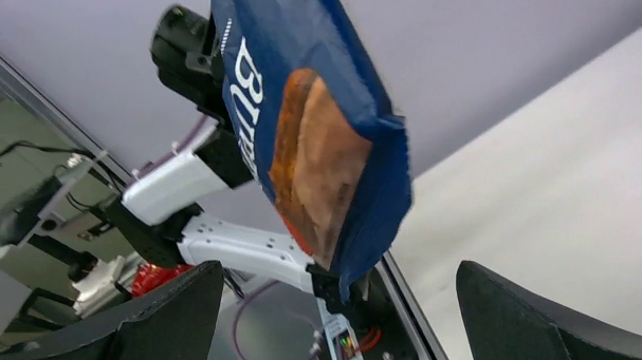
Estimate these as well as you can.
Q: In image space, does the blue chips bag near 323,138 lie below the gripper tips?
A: No.
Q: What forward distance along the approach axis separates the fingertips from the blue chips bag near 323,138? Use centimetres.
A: 2.6 centimetres.
